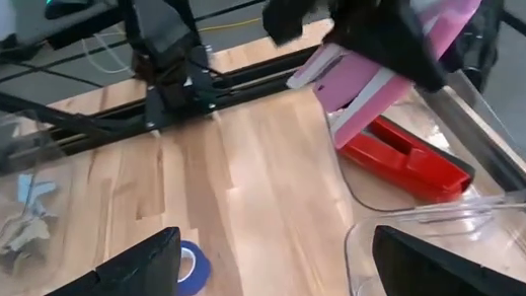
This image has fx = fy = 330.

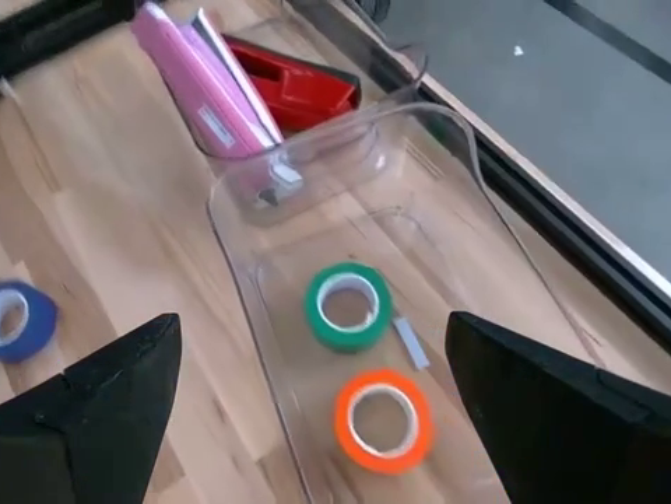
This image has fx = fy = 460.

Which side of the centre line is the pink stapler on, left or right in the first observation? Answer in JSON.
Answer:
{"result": "right"}
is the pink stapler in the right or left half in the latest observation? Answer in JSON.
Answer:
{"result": "left"}
